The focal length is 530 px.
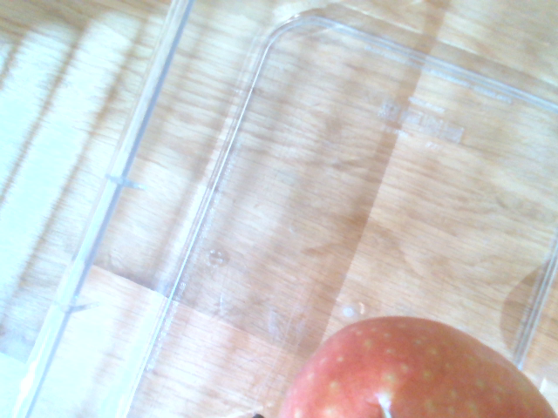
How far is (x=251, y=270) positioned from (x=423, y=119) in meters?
0.092

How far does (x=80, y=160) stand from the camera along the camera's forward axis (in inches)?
8.46

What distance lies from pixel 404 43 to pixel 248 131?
0.072 m

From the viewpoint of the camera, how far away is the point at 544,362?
212 millimetres

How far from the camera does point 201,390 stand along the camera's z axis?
0.213 metres

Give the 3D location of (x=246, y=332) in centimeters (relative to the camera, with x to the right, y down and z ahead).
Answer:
(-1.4, 5.2, 21.3)

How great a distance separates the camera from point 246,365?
213mm

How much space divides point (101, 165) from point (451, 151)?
141 millimetres

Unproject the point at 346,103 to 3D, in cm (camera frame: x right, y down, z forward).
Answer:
(2.7, -4.1, 21.4)

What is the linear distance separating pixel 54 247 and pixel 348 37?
5.72 inches

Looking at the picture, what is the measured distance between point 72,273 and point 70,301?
1.1cm

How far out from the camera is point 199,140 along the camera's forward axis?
8.43 inches

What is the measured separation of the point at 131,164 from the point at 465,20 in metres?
0.146

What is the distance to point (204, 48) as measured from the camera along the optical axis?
0.215 m

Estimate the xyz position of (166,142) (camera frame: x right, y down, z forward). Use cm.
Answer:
(-4.6, -2.5, 21.4)

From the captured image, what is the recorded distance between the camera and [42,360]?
0.700 feet

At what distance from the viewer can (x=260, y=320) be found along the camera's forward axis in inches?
8.39

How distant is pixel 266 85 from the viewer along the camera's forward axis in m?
0.214
